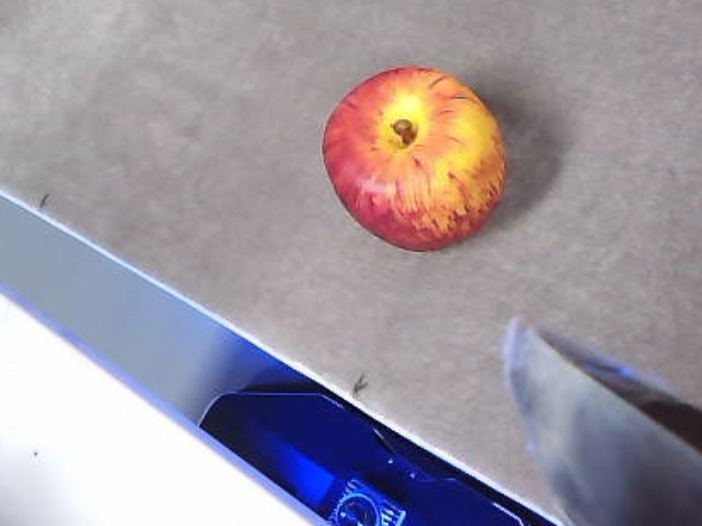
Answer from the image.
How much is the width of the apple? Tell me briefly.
Maybe 7.6 cm.
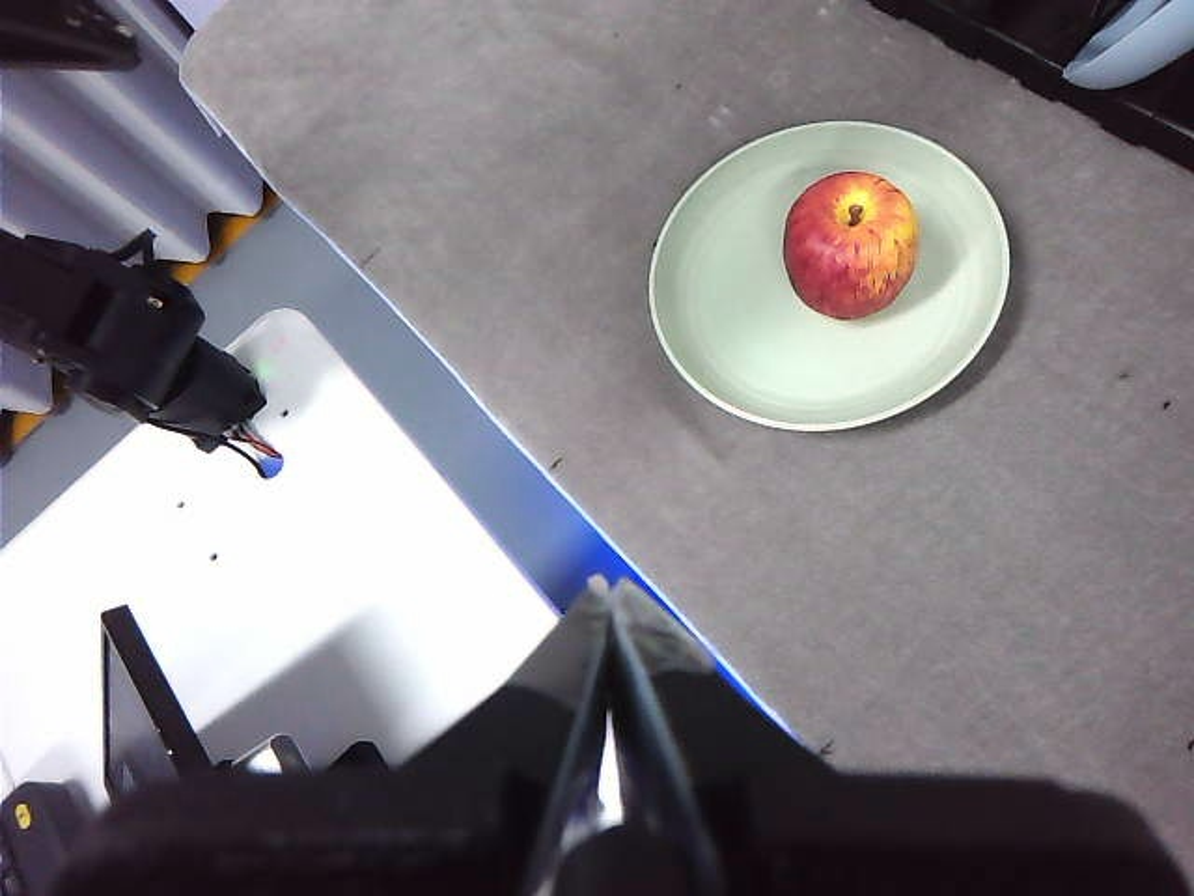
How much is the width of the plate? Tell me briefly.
Maybe 19.9 cm.
